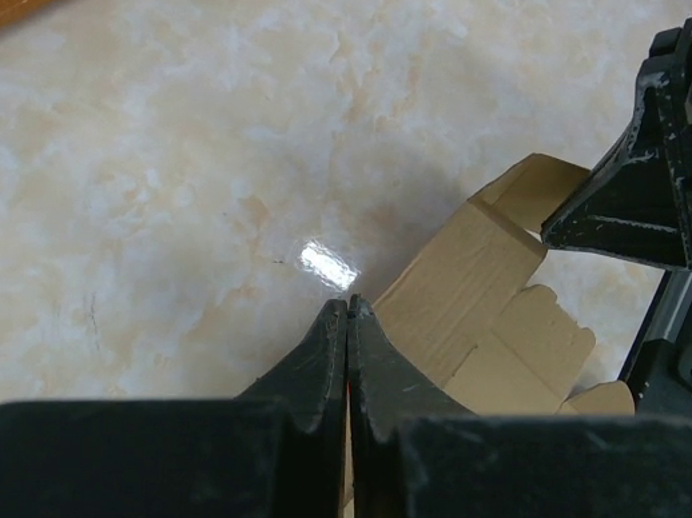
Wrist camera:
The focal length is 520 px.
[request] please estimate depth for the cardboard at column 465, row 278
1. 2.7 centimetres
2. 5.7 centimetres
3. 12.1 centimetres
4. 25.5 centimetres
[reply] 4
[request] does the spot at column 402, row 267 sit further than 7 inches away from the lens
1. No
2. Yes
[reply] 2
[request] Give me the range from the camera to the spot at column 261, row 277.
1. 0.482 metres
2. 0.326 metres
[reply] 2
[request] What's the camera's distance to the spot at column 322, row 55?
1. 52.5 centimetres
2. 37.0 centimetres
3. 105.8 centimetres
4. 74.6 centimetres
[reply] 2
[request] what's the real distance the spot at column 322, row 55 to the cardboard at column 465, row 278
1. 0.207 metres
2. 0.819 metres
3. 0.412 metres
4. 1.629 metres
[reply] 1
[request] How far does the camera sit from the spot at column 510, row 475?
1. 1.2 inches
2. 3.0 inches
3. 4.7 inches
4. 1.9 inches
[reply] 1
